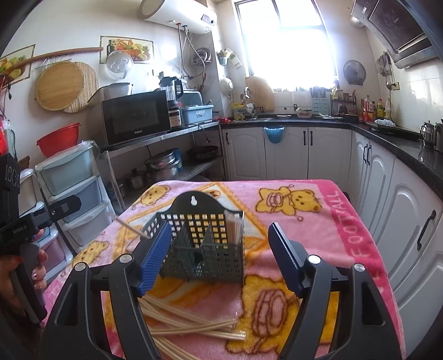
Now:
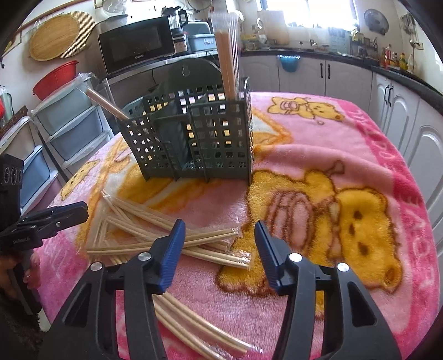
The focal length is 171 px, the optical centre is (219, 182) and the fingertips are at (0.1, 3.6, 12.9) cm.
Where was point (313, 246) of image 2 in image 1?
[285, 324]
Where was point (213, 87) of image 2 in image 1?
[215, 216]
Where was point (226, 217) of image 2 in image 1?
[228, 310]
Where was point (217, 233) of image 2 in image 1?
[223, 322]
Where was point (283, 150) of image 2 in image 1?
[267, 257]
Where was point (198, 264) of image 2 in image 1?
[213, 340]
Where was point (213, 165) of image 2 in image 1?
[217, 275]
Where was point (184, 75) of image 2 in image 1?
[192, 204]
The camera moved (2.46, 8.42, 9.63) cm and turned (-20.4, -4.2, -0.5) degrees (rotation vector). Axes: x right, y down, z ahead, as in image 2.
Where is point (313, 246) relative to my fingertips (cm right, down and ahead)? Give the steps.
Match in image 1: (285, 324)
Lens distortion: too large to triangulate
Estimated depth: about 14.0 cm
Right of the camera: about 9.1 cm
Down from the camera: about 6.2 cm
From the fingertips = (right, down, depth) - fingertips = (9.1, 6.2, 14.0) - (0.1, 3.6, 12.9) = (9.0, 2.6, 1.1) cm
Between the fingers? no
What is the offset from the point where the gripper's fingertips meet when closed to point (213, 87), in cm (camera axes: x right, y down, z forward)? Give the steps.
Match in image 1: (215, 216)
Lens distortion: too large to triangulate
Estimated depth: about 21.0 cm
Right of the camera: about -0.9 cm
Down from the camera: about -13.2 cm
From the fingertips = (right, down, depth) - fingertips = (-0.9, -13.2, 21.0) - (0.1, 3.6, 12.9) = (-1.0, -16.8, 8.1) cm
Between the fingers? no
